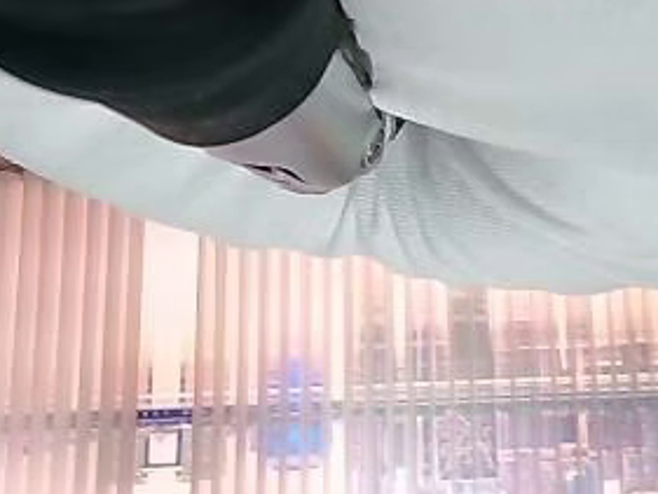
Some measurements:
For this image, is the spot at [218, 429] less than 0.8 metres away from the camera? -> No.
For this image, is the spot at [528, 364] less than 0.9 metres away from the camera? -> No.
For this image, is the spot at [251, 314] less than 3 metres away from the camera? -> Yes.
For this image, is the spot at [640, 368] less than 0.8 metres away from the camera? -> No.
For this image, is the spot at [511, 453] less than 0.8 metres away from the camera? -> No.
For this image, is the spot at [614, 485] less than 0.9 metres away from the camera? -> No.
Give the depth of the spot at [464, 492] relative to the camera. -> Approximately 1.84 metres.
